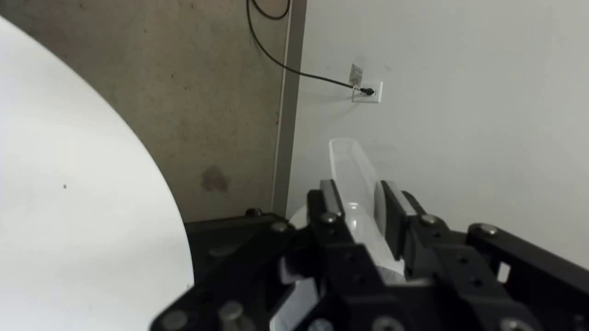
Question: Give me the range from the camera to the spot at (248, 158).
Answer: Approx. 148.2cm

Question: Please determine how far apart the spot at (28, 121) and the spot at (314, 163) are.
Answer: Approx. 108.5cm

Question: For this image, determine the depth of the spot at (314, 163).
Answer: Approx. 137.3cm

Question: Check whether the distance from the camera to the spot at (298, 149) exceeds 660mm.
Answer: Yes

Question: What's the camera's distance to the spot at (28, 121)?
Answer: Approx. 35.0cm

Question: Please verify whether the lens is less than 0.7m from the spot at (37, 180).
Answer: Yes

